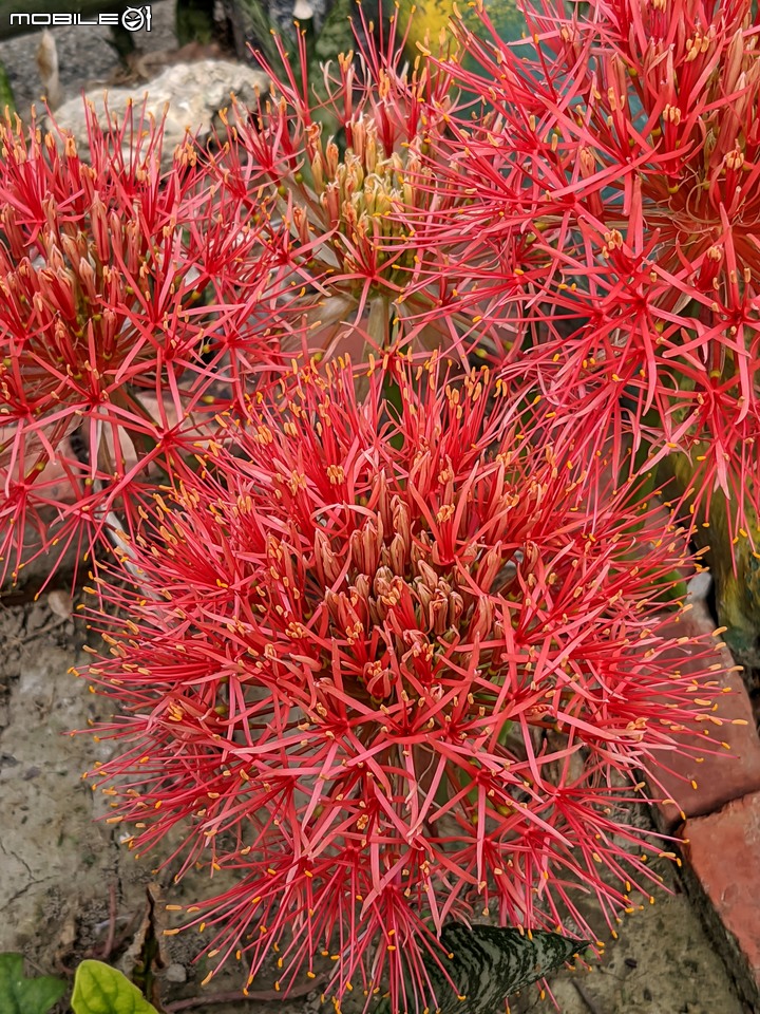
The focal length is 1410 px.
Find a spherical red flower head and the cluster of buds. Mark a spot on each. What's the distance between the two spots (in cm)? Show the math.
Spherical red flower head: at (395, 674), depth ≈ 38.4 cm
Cluster of buds: at (356, 196), depth ≈ 47.4 cm
Offset across the image ≈ 15.0 cm
Depth offset = 47.4 - 38.4 = 9.0 cm
Straight-line distance = sqrt(offset across the image^2 + depth offset^2) = sqrt(15.0^2 + 9.0^2) = 17.5 cm
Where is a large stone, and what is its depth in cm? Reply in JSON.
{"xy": [173, 93], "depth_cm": 62.8}
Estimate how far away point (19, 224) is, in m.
0.457
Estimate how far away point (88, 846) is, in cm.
51.5
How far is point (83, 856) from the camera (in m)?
0.514
